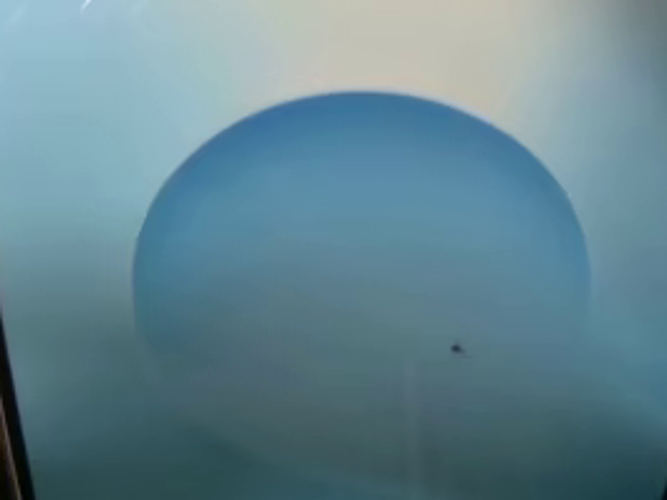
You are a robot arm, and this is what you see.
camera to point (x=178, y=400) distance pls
7.9 centimeters
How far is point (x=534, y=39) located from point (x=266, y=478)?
5.0 centimeters
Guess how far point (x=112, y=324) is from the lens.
7.4 centimeters
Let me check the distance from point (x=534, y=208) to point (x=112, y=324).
3.9 centimeters
